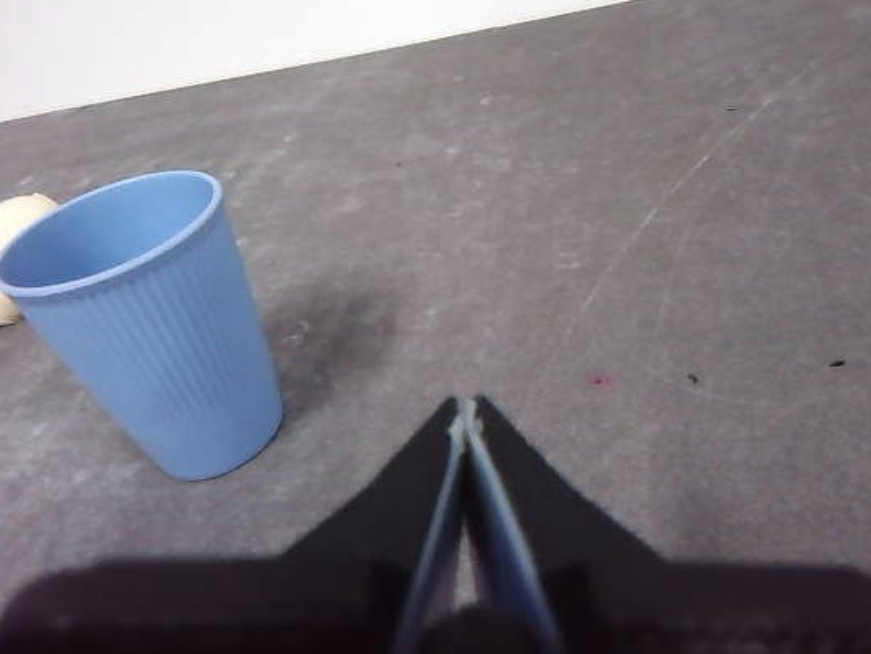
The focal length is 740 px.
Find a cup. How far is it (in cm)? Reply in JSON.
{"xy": [142, 321], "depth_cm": 24.6}
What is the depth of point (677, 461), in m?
0.26
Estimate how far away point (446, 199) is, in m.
0.46
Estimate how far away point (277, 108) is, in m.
0.67
